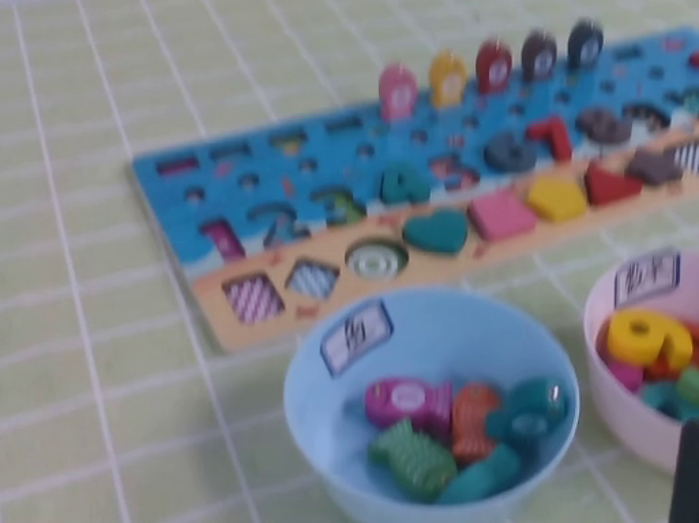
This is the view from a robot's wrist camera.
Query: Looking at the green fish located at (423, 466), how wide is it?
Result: 0.024 metres
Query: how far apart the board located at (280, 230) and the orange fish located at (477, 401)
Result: 0.166 metres
